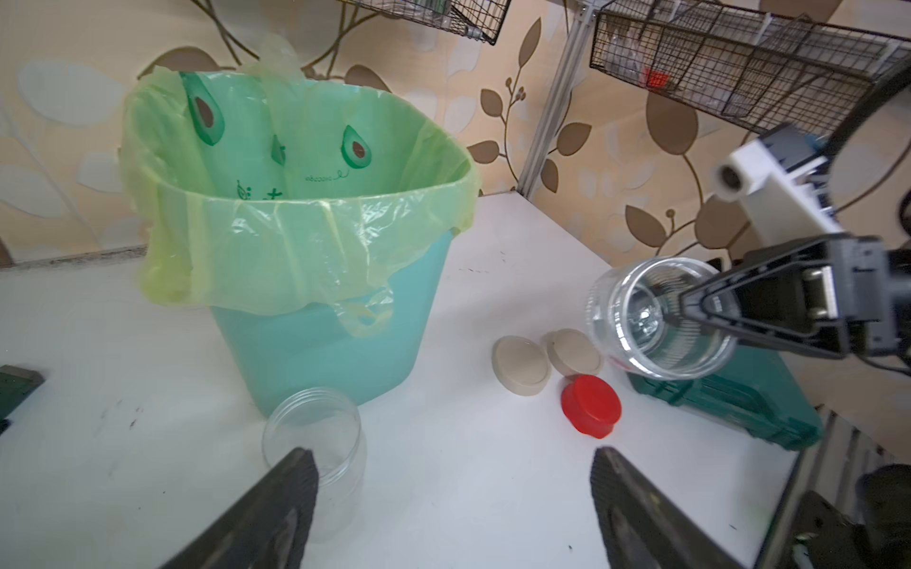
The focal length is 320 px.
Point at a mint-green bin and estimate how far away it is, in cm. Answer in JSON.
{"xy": [292, 352], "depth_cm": 24.2}
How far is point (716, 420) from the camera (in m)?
0.458
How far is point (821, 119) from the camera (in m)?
0.425
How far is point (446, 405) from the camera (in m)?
0.385
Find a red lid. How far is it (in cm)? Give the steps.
Location: (590, 401)
Edge pixels: (572, 423), (611, 388)
Size in pixels = sqrt((611 - 572)**2 + (423 - 388)**2) = 52 px
True size ~ 6.9 cm
Depth = focal length * true size / size in pixels = 320 * 6.9 / 52 = 42.5 cm
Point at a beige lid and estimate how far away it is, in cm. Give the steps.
Location: (520, 360)
Edge pixels: (492, 360), (550, 372)
Size in pixels = sqrt((550 - 492)**2 + (372 - 360)**2) = 59 px
True size ~ 8.0 cm
Depth = focal length * true size / size in pixels = 320 * 8.0 / 59 = 43.4 cm
